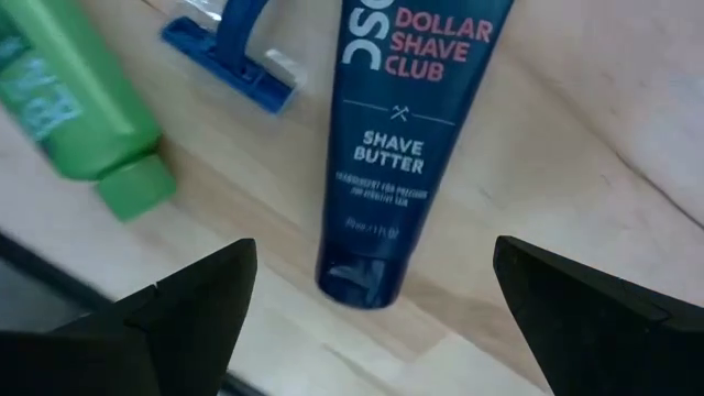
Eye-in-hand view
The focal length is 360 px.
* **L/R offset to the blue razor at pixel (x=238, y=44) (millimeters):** left: 41
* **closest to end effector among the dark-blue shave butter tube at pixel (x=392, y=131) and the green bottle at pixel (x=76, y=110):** dark-blue shave butter tube
